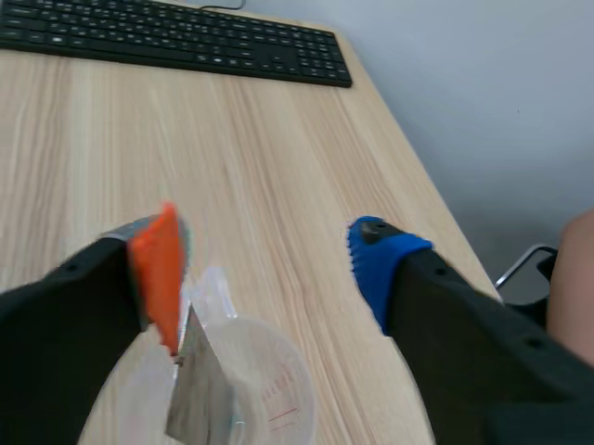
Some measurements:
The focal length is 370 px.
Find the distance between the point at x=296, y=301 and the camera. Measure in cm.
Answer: around 30.9 cm
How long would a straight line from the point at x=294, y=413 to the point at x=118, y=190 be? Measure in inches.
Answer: around 9.4 in
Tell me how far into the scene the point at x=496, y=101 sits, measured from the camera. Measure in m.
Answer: around 0.580 m
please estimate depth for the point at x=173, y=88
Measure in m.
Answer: around 0.410 m
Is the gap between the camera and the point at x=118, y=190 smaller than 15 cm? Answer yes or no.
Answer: no
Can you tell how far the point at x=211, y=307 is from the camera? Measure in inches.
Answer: around 8.1 in
